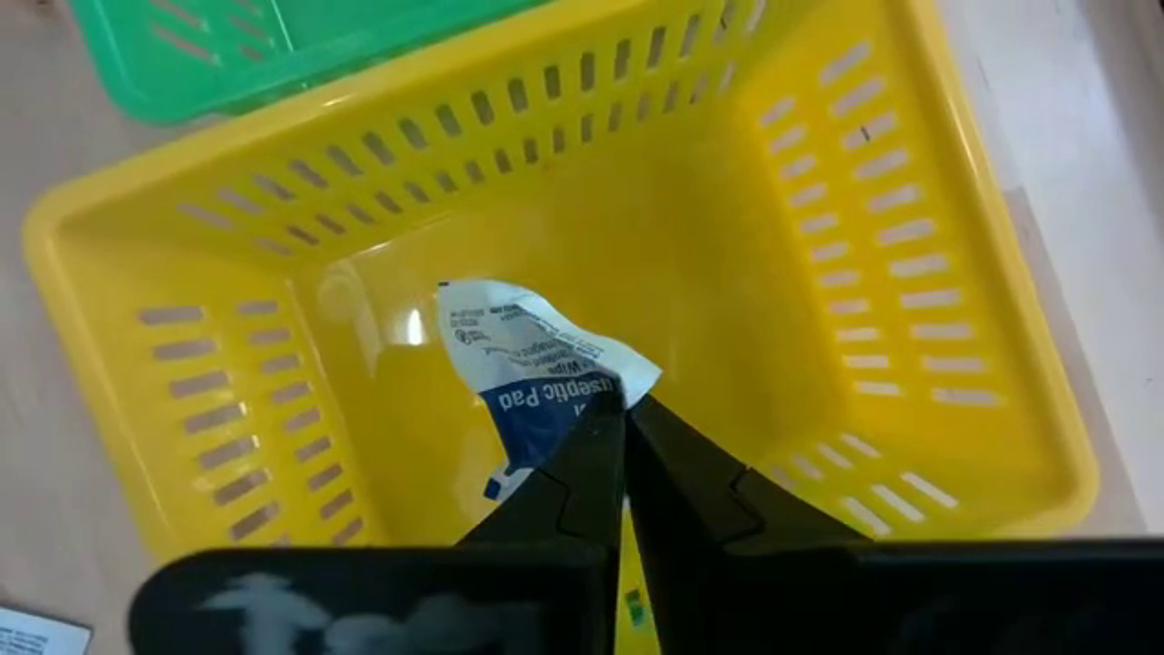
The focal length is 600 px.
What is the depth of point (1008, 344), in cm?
10.5
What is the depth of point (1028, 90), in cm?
15.9
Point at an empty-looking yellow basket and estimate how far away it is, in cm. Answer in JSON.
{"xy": [873, 237], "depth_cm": 12.7}
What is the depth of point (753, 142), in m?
0.152
